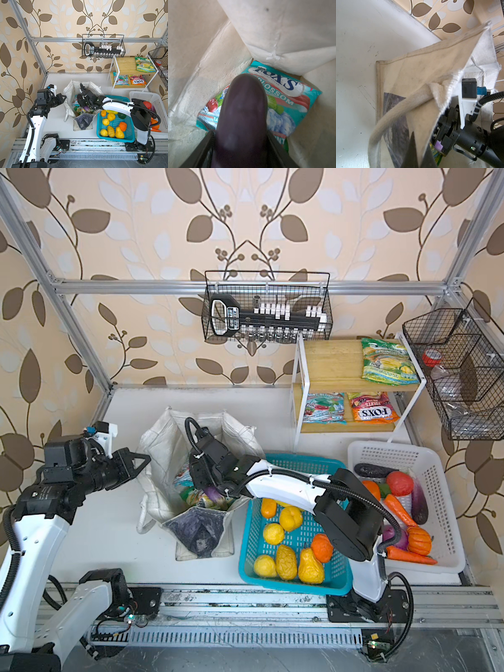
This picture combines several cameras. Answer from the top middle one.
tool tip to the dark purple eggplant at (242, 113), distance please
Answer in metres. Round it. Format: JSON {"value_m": 0.04}
